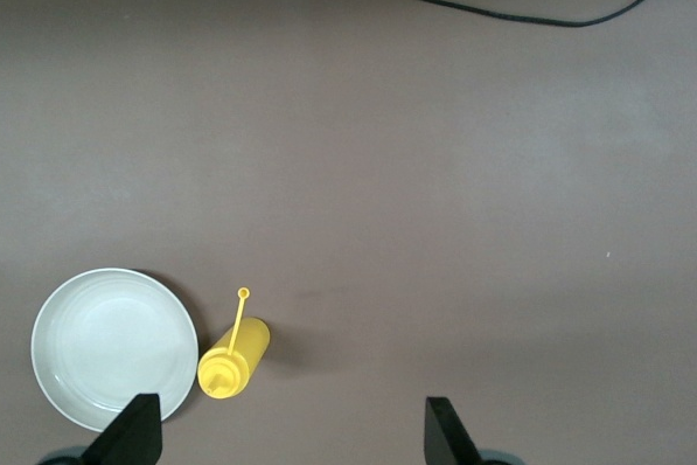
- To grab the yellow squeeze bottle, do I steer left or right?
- left
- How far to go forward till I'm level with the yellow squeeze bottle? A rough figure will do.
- 230 millimetres
